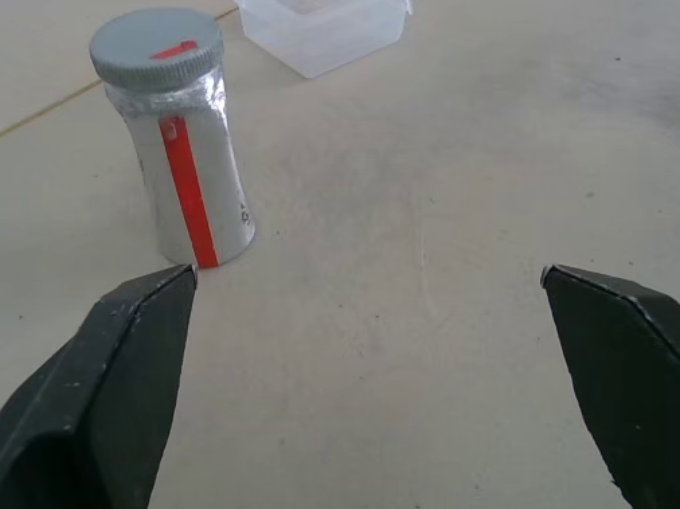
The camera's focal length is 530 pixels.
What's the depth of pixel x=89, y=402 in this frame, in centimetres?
Close to 5.9 centimetres.
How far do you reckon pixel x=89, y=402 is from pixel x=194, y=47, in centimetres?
Somewhere around 16.4 centimetres.
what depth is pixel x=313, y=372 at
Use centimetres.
Pixel x=313, y=372 sits about 21.3 centimetres away.
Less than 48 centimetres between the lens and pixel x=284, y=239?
Yes
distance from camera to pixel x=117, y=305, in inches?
2.9 inches or so.
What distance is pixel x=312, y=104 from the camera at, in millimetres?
340 millimetres.
